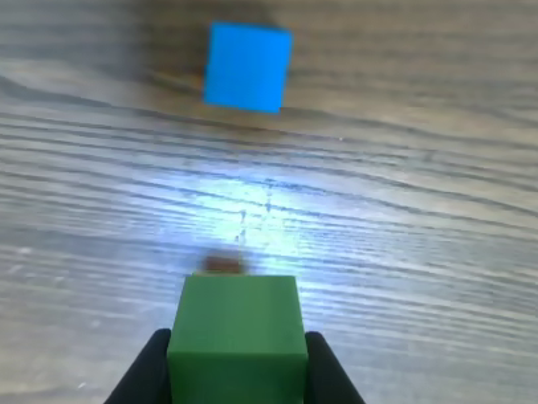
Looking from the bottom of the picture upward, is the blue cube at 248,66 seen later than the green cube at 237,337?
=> yes
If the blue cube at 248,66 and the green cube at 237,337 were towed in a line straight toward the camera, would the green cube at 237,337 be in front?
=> yes
